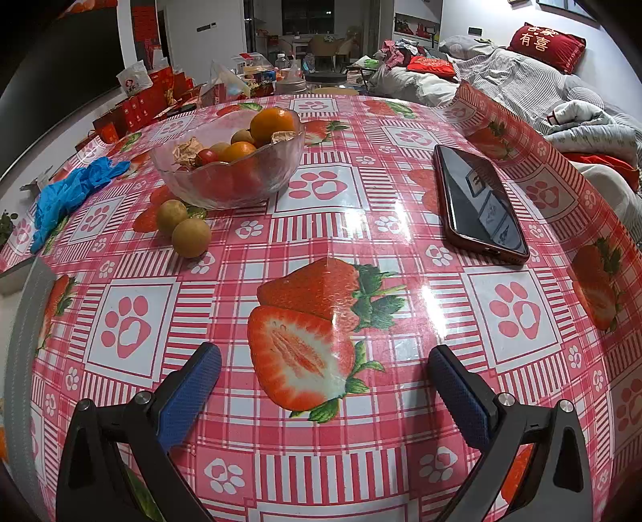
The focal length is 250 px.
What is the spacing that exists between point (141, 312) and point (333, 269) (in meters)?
0.127

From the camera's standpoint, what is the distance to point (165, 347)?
11.5 cm

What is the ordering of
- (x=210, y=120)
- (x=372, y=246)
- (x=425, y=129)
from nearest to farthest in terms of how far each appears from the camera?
1. (x=372, y=246)
2. (x=425, y=129)
3. (x=210, y=120)

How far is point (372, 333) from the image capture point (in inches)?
4.81

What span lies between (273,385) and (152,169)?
298 mm

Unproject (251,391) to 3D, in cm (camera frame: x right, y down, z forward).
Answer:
(-3.4, 5.5, 10.4)

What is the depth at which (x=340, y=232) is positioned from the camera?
16.4cm

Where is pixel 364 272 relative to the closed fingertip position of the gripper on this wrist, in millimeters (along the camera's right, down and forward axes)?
(24, -36, 14)

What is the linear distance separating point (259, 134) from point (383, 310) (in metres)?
0.168

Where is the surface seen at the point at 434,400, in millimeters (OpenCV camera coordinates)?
(54, 61, 100)

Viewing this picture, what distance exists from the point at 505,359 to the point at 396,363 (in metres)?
0.070

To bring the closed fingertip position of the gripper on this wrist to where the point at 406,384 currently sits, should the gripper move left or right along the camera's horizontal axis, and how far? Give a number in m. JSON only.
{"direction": "right", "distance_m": 0.040}

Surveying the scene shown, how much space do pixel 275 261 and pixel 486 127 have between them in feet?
1.242

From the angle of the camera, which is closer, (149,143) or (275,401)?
(275,401)

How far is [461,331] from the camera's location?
121mm

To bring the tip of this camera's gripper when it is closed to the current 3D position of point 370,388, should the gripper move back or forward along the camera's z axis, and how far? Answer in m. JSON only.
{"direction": "back", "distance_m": 0.025}

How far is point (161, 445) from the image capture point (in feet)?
0.148

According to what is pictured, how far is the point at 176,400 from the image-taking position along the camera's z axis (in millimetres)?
67

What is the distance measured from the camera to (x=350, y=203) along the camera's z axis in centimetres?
18.3

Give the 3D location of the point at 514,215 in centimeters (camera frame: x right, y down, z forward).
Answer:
(17.1, -5.3, 17.0)

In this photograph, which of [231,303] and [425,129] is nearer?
[231,303]

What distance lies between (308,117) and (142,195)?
0.241m

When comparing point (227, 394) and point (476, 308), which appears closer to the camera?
point (227, 394)

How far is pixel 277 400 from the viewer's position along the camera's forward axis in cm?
10.2

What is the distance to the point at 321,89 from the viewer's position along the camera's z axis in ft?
1.461

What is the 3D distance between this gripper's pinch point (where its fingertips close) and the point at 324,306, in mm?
17

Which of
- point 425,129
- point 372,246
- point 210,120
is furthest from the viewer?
point 210,120
